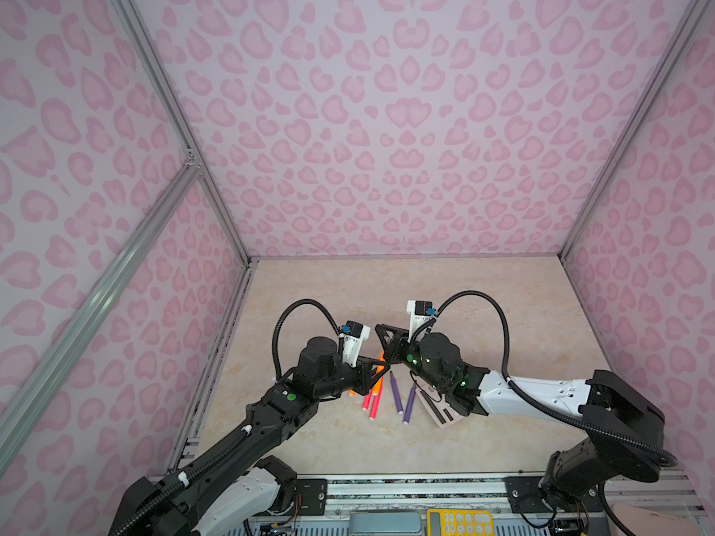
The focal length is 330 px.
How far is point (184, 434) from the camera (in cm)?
89.0
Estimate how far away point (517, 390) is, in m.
0.543
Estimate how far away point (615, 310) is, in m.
1.011
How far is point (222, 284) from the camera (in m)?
1.140
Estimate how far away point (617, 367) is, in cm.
100.4
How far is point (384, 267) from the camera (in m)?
1.209
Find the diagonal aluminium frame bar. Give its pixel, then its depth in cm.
(188, 171), 89.4 cm
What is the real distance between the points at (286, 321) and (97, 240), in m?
0.423
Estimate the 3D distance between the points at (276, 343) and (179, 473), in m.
0.227
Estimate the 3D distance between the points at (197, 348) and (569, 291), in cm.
120.5
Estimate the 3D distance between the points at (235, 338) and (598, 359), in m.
1.083
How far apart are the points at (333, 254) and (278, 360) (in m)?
0.691
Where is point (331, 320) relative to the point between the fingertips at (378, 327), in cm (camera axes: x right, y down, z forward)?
-9.4, -2.6, -9.4
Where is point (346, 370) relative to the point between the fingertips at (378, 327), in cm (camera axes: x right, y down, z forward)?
-6.3, 7.6, -9.7
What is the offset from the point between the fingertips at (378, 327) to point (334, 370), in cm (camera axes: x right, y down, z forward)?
-8.4, 7.2, -11.1
